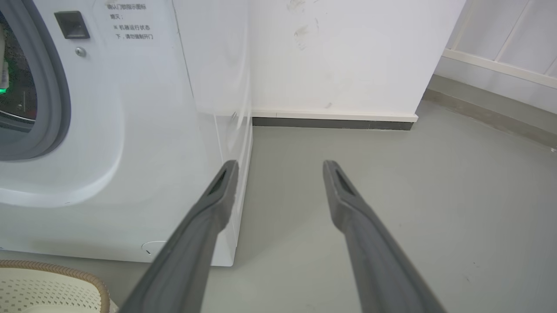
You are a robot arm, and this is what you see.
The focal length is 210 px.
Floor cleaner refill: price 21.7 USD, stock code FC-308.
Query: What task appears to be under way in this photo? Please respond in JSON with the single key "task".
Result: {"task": "possibly doing laundry"}
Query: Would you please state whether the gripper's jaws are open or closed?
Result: Open
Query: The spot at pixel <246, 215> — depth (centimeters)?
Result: It's roughly 59.6 centimeters from the lens.
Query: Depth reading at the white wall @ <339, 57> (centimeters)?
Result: About 73.8 centimeters from the camera.
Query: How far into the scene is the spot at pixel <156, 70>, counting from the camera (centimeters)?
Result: Looks like 18.4 centimeters.
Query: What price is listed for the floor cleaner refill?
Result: 21.7 USD
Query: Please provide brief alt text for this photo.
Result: Gripper beside a white front-loading washing machine
